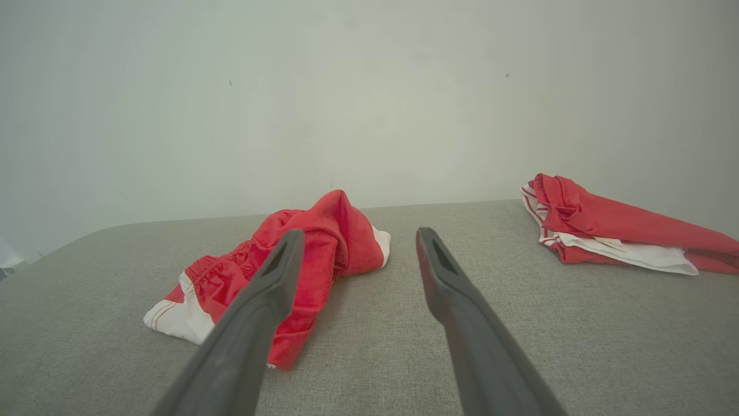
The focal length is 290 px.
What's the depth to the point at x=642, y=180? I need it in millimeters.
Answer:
543 millimetres
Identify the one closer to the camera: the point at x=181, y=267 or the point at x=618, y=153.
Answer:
the point at x=181, y=267
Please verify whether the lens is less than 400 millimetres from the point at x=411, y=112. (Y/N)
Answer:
N
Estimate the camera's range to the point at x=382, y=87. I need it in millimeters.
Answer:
543 millimetres
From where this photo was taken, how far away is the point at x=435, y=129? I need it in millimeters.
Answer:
562 millimetres
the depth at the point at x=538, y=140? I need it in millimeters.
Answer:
542 millimetres
